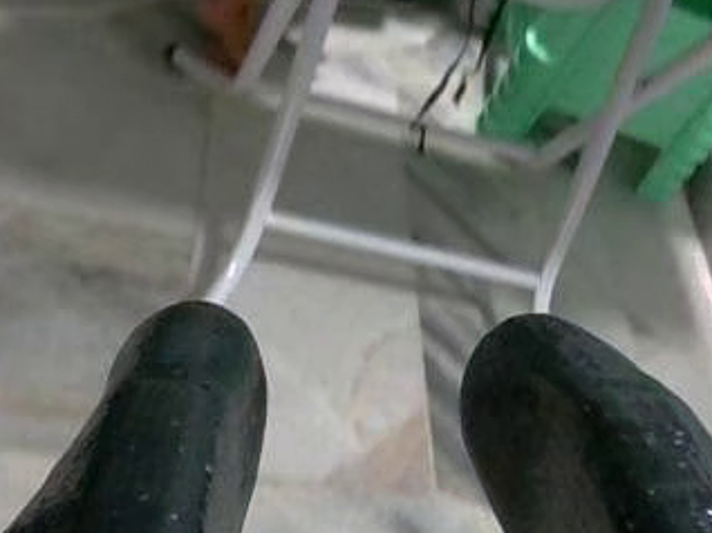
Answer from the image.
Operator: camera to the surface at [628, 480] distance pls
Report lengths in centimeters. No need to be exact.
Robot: 7cm
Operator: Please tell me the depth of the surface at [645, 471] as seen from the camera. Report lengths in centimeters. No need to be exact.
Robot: 7cm
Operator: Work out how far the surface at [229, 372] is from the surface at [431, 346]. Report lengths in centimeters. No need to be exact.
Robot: 102cm
